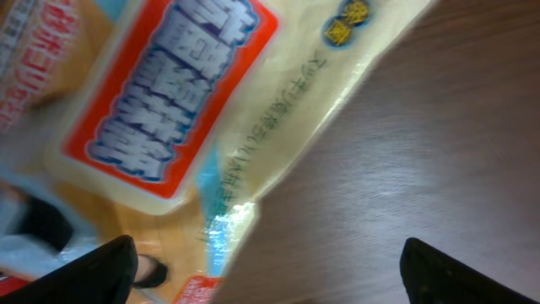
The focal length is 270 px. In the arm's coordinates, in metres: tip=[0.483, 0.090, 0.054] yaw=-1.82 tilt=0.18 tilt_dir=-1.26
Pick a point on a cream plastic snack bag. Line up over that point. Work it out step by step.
Cream plastic snack bag: at (225, 76)
Spot straight below the gripper: (251, 180)
Offset right in the image ≈ -0.011 m
Offset up in the image ≈ 0.055 m
Image right, in the arm's axes = (cos(yaw), sin(yaw)) = (cos(-1.82), sin(-1.82)) = (-0.247, -0.969)
Image up, in the arm's axes = (-sin(yaw), cos(yaw)) = (0.969, -0.247)
Move = offset right · image right + offset up · image up = -0.011 · (-0.247, -0.969) + 0.055 · (0.969, -0.247) = (0.056, -0.003) m
Goal = tip + move = (0.483, 0.090) + (0.056, -0.003) = (0.539, 0.087) m
Length of the move = √(0.056² + (-0.003)²) = 0.056 m
Already lined up (within 0.02 m)? 0.056 ≥ 0.02, so no
